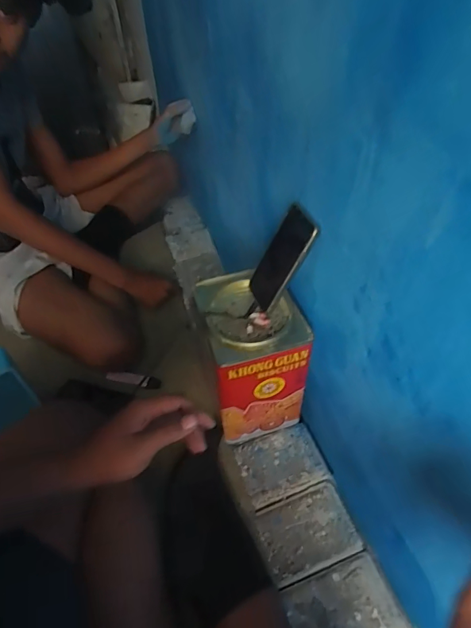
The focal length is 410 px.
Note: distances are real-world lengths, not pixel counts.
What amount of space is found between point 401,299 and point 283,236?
0.213 m

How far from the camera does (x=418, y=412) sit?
16.02 inches

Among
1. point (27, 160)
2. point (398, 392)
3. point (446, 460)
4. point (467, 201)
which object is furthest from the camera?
point (27, 160)

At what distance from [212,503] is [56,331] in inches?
17.87

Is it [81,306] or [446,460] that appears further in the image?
[81,306]

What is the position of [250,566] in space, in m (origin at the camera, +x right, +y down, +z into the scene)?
(0.019, 0.328, 0.539)

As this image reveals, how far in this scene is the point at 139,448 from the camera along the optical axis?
1.382 ft

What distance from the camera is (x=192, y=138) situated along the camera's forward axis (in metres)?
1.059

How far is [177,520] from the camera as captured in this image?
1.804 feet

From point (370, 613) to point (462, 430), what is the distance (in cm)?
35.4

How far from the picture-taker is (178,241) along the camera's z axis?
1.127 meters

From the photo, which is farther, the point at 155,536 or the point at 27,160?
the point at 27,160

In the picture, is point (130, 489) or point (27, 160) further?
point (27, 160)

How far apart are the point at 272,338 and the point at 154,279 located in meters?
0.448

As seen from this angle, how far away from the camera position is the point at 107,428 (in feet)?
1.458

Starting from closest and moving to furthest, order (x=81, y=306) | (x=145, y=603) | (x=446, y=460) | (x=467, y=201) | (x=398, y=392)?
(x=467, y=201) → (x=446, y=460) → (x=398, y=392) → (x=145, y=603) → (x=81, y=306)

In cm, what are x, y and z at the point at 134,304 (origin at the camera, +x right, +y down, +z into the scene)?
(-22.7, -2.1, 93.5)

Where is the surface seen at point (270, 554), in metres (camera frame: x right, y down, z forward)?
(0.052, 0.354, 0.610)

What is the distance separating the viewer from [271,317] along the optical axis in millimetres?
614

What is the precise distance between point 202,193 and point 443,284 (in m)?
0.915

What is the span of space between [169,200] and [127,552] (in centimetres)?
93.0

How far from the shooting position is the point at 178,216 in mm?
1215

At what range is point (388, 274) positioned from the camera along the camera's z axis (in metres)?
0.397
